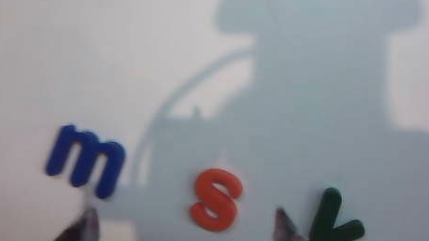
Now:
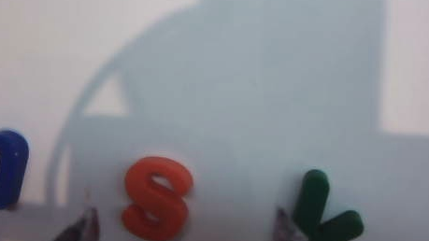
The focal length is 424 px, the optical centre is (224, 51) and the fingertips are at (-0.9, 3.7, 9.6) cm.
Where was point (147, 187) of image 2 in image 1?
[210, 190]
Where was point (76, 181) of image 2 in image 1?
[155, 178]
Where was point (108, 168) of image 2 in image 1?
[182, 173]
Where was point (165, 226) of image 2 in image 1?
[221, 220]
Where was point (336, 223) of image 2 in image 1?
[345, 228]
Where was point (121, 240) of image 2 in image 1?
[187, 229]
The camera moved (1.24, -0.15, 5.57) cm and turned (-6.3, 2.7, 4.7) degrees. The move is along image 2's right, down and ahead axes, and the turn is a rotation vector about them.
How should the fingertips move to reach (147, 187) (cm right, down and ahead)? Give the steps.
In image 1: (210, 190)
Lens distortion: small
Without the rotation = (210, 190) rotated by (6.3, -2.7, -4.7) degrees = (200, 142)
Parallax in x = 200 − 147 = 53 px
Pixels from centre = 200 − 224 = -24 px
Depth = (focal length × move right − pixels from centre × move ahead) ÷ parallax = (424 × 1.24 − (-24) × 5.57) ÷ 53 = (525.76 − (-133.68)) ÷ 53 = 659.44 ÷ 53 = 12.4 cm
Right of the camera = (x − centre x) × depth ÷ focal length = (147 − 224) × 12.4 ÷ 424 = -2.3 cm
Down from the camera = (y − centre y) × depth ÷ focal length = (187 − 51) × 12.4 ÷ 424 = 4.0 cm
Offset = (right, down, depth) − fingertips = (-2.3, 4.0, 12.4) − (-0.9, 3.7, 9.6) = (-1.4, 0.3, 2.8) cm
Would closing now pinch that exact spot? no
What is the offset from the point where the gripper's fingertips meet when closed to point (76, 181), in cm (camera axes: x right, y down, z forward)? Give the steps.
In image 1: (155, 178)
Lens distortion: small
Without the rotation = (155, 178) rotated by (6.3, -2.7, -4.7) degrees = (145, 135)
Parallax in x = 145 − 76 = 69 px
Pixels from centre = 145 − 224 = -79 px
Depth = (focal length × move right − pixels from centre × move ahead) ÷ parallax = (424 × 1.24 − (-79) × 5.57) ÷ 69 = (525.76 − (-440.03)) ÷ 69 = 965.79 ÷ 69 = 14.0 cm
Right of the camera = (x − centre x) × depth ÷ focal length = (76 − 224) × 14.0 ÷ 424 = -4.9 cm
Down from the camera = (y − centre y) × depth ÷ focal length = (181 − 51) × 14.0 ÷ 424 = 4.3 cm
Offset = (right, down, depth) − fingertips = (-4.9, 4.3, 14.0) − (-0.9, 3.7, 9.6) = (-4.0, 0.6, 4.4) cm
Would closing now pinch that exact spot? no
